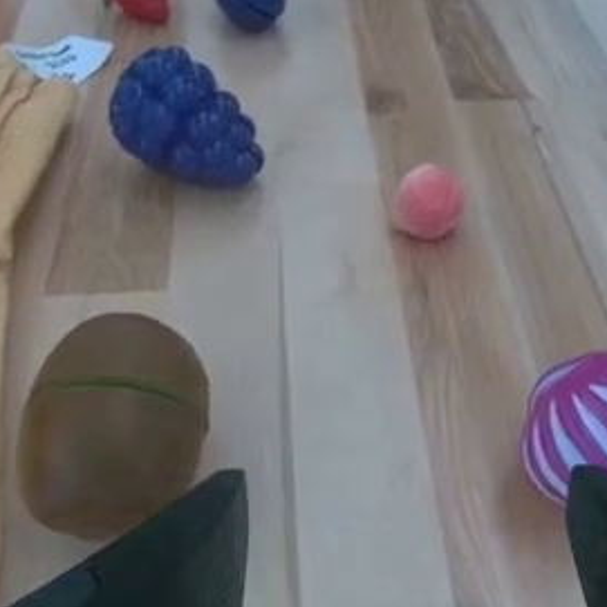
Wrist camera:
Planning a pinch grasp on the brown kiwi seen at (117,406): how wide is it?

0.05 m wide.

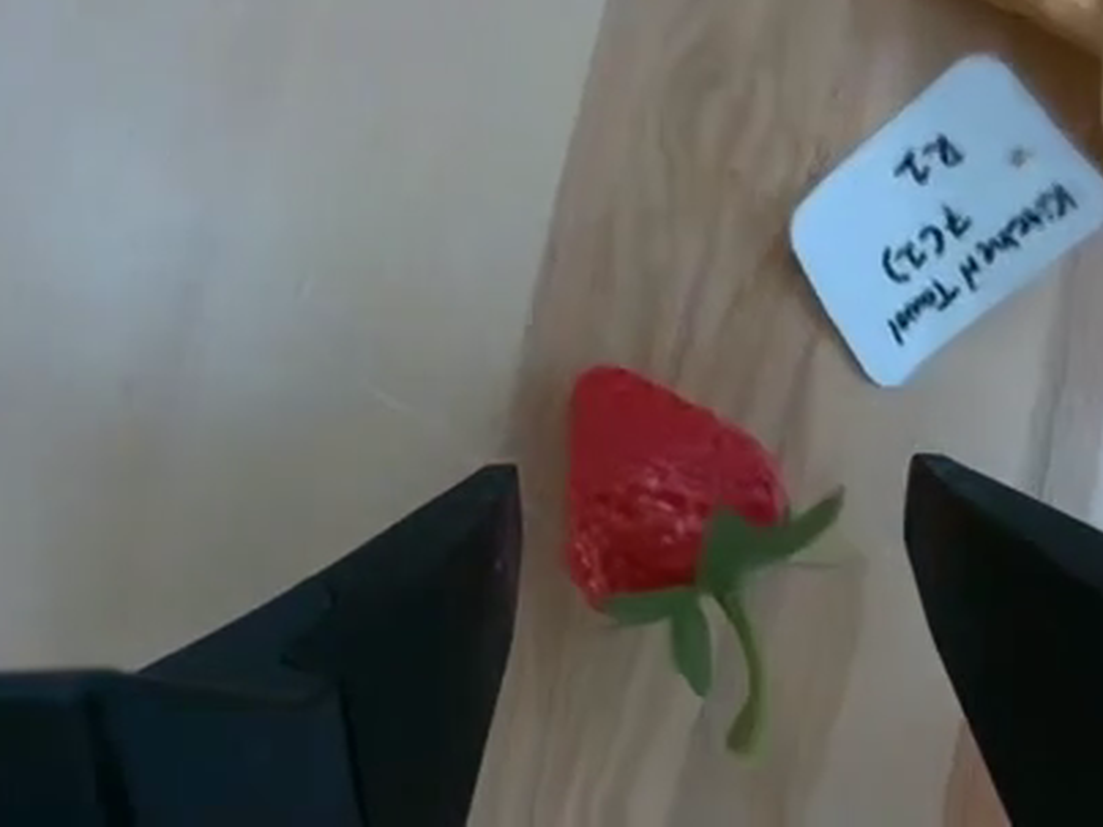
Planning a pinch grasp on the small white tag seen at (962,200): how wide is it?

0.05 m wide.

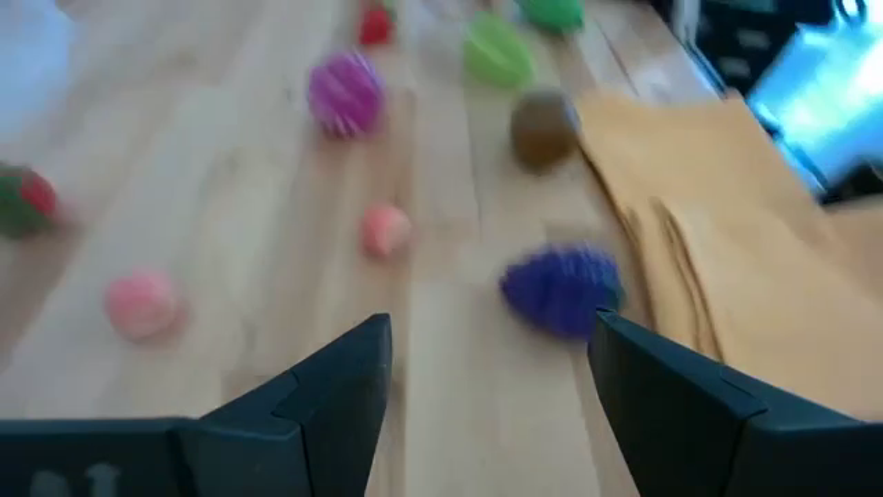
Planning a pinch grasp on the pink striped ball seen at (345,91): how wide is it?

0.05 m wide.

